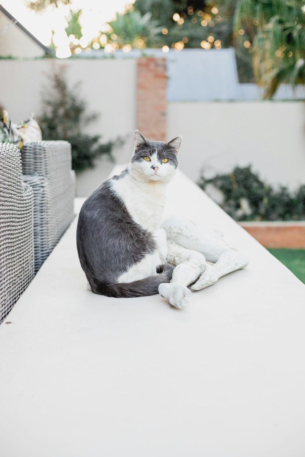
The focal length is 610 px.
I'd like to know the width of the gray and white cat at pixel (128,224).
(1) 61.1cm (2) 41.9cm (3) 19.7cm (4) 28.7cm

3

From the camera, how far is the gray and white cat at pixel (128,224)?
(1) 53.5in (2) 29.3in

1

